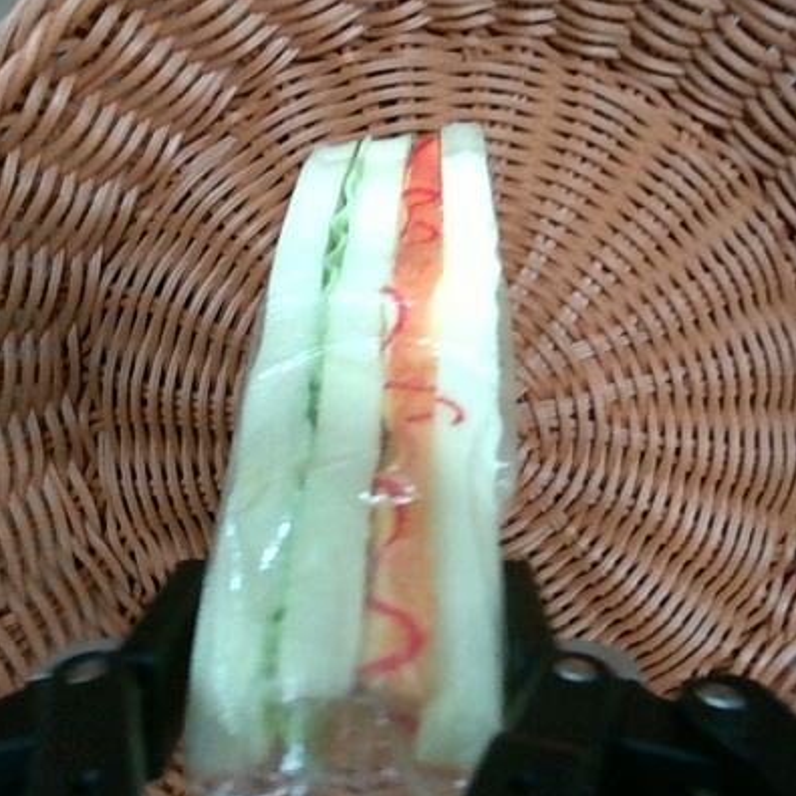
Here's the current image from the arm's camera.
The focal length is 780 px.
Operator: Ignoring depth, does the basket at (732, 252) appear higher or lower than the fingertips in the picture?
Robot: In the picture, the basket at (732, 252) appears higher than the fingertips.
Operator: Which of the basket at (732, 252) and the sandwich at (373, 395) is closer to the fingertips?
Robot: Should be the sandwich.
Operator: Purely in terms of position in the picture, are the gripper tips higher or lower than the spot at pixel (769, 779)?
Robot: The gripper tips are higher in the picture.
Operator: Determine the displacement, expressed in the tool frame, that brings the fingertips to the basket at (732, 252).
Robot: The gripper should go 103 mm right, 68 mm up and 70 mm forward.
